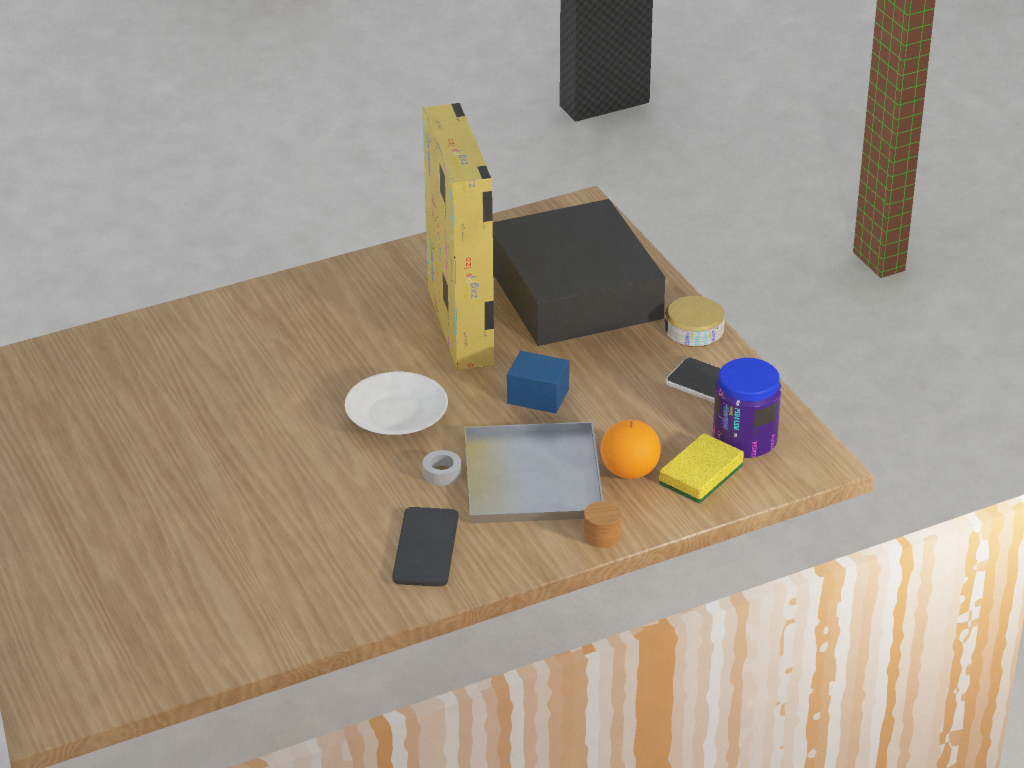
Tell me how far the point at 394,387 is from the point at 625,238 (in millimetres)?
432

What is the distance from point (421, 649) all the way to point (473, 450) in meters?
0.973

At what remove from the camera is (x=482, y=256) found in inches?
131.14

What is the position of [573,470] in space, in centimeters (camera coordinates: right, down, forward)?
(8.2, 11.5, 325.4)

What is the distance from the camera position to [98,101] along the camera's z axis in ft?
18.552

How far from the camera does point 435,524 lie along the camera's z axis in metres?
3.160

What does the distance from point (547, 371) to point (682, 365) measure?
0.683 ft

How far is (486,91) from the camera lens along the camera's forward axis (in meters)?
5.681

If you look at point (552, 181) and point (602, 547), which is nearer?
point (602, 547)

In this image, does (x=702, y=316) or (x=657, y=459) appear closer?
(x=657, y=459)

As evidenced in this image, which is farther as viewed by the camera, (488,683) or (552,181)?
(552,181)

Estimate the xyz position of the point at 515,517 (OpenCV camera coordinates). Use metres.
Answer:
(0.005, 0.173, 3.172)

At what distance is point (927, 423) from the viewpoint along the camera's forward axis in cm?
467.7

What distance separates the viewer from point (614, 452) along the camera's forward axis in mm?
3204

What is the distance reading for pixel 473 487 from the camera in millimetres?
3227

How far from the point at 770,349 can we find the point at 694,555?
0.649 meters

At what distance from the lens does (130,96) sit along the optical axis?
5.672m
